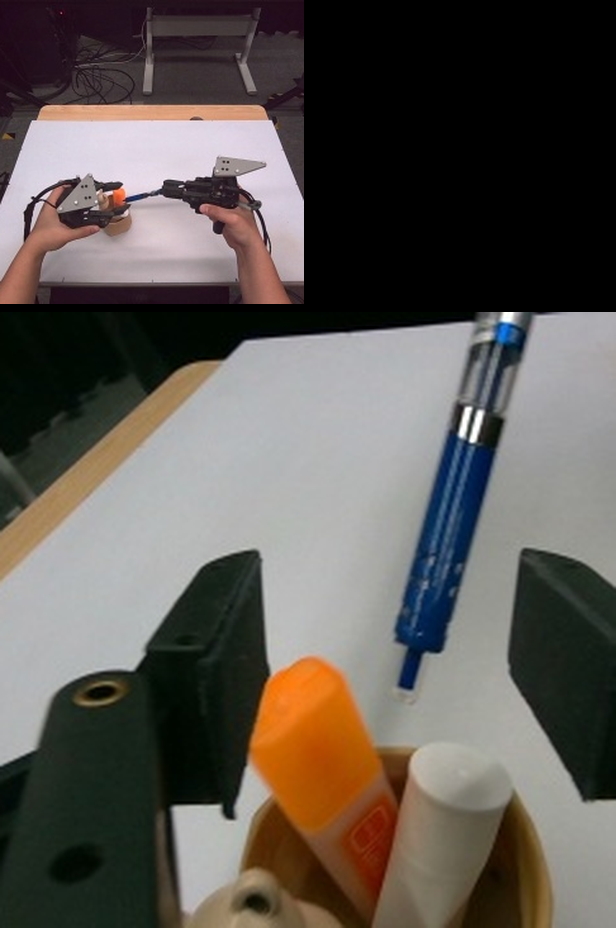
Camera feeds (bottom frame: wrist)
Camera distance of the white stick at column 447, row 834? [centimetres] 12.4 centimetres
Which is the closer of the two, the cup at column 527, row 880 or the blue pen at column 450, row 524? the blue pen
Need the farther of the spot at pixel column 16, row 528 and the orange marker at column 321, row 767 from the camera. the spot at pixel column 16, row 528
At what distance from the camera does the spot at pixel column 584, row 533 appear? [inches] 11.3 inches
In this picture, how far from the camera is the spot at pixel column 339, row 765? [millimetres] 126 millimetres
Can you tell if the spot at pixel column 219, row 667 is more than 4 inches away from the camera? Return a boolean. false
